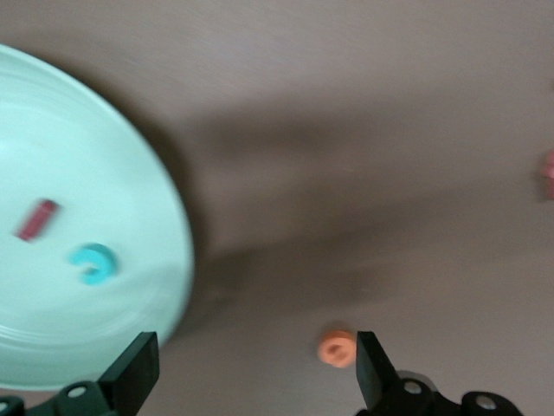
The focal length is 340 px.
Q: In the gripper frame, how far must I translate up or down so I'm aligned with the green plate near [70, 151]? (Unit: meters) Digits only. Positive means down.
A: -0.093
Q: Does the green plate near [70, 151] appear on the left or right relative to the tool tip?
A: left
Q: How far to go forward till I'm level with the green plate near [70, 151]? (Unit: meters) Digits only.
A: 0.018
